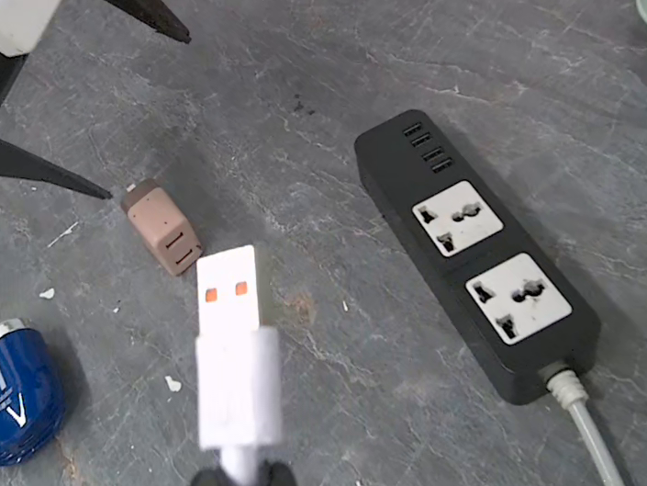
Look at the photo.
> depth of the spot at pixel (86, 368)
approx. 0.36 m
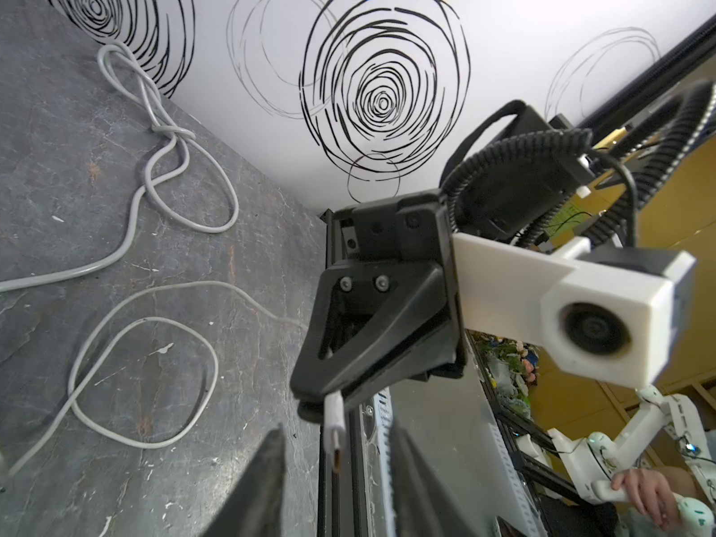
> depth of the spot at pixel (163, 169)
approx. 0.39 m
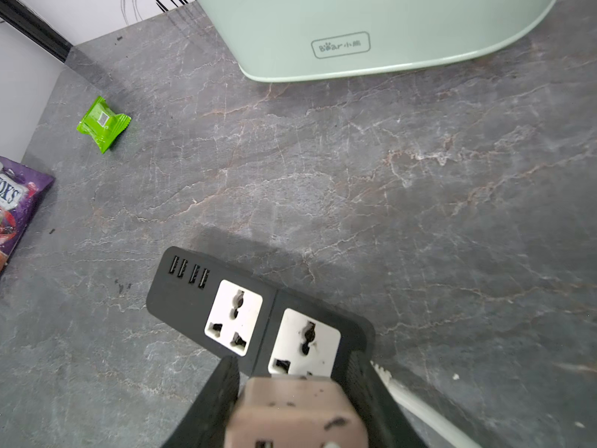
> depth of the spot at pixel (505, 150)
approx. 0.15 m
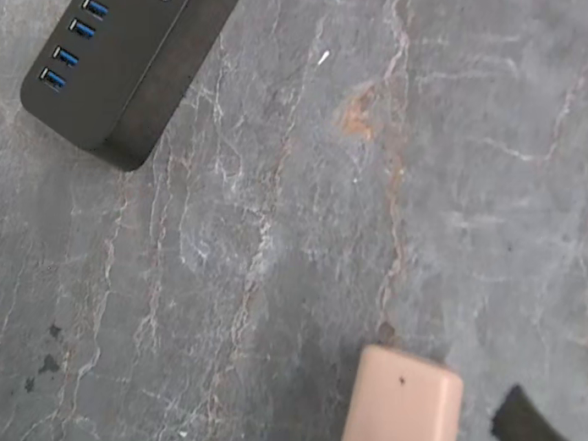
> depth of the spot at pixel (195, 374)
approx. 0.21 m
